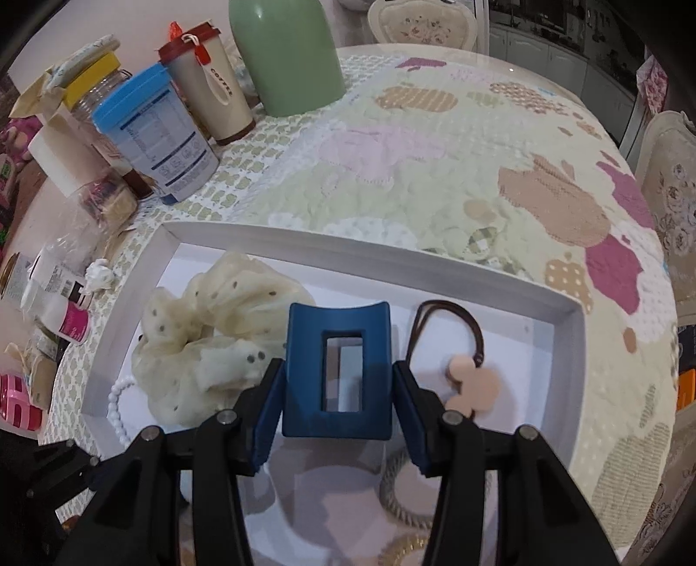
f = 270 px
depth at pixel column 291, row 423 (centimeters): 10.6
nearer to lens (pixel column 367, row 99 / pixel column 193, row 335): pixel column 193, row 335
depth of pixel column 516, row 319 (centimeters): 13.7
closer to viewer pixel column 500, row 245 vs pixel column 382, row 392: pixel column 382, row 392
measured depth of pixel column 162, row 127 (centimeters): 19.7
